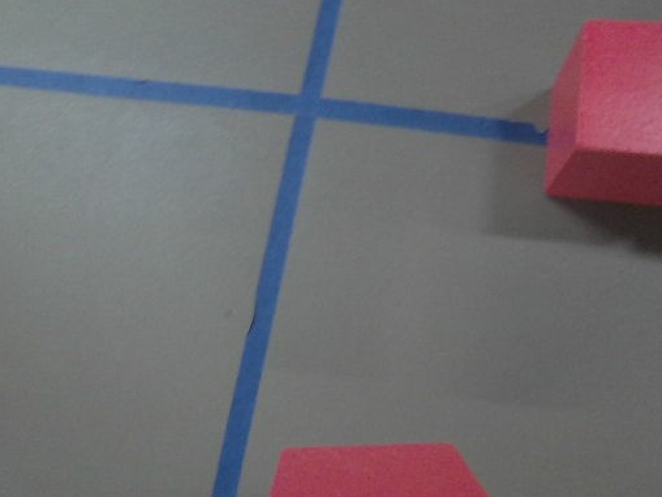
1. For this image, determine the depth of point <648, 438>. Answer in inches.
9.0 in
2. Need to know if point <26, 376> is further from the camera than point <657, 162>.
Yes
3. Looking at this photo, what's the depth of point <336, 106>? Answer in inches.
10.8 in
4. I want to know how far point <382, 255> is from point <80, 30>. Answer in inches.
7.4 in
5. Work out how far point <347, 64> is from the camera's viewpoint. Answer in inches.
11.0 in
